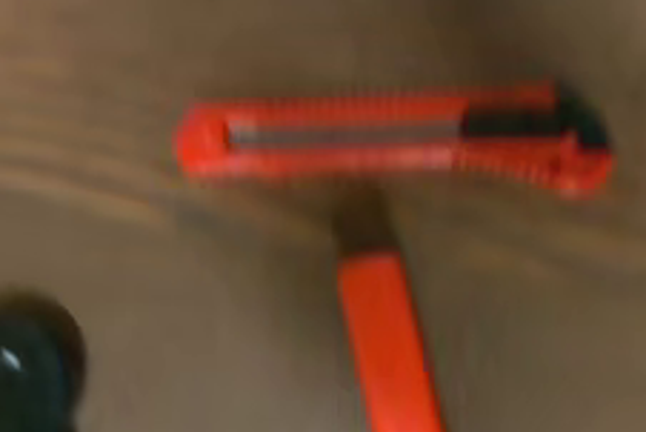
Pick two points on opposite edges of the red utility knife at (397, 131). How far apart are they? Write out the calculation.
True size ≈ 14.5 cm
Edges: (182, 123), (607, 140)
Apparent size = √((607 − 182)² + (140 − 123)²) = 425 px
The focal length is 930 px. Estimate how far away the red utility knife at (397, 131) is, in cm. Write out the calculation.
Depth = focal length × true size ÷ apparent size = 930 × 14.5 ÷ 425 = 31.7 cm
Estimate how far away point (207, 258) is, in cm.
31.6
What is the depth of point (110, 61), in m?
0.325
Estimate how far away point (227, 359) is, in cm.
31.1
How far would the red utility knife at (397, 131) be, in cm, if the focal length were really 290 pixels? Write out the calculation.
Depth = focal length × true size ÷ apparent size = 290 × 14.5 ÷ 425 = 9.9 cm
